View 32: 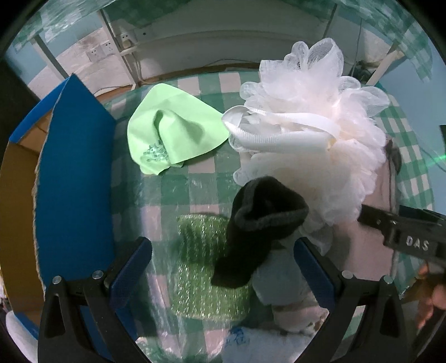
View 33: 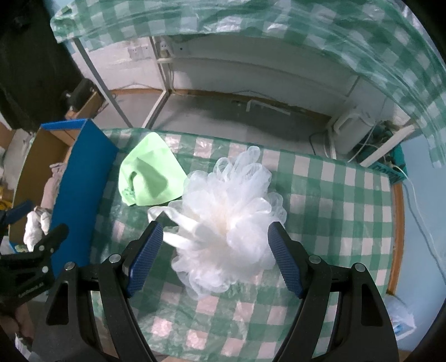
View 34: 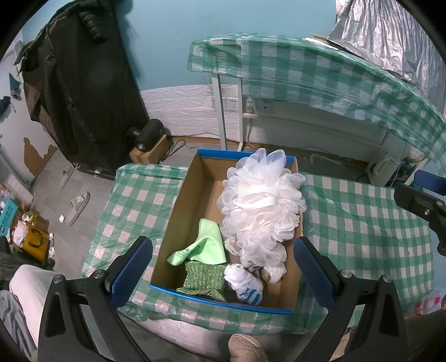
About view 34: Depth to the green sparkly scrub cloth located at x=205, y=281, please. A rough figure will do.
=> About 28 cm.
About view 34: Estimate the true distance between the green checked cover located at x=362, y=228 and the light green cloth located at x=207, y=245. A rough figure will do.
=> About 42 cm.
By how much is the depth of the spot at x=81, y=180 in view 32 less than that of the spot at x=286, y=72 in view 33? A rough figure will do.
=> 46 cm.
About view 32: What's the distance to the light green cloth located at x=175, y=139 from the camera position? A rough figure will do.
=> About 16 cm.
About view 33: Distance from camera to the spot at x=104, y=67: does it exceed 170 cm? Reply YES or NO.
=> NO.
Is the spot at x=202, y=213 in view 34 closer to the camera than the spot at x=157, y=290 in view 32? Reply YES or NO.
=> NO.
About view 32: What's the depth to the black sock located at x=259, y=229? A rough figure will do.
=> About 9 cm.
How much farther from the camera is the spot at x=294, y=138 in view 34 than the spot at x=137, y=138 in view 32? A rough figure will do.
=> 78 cm.
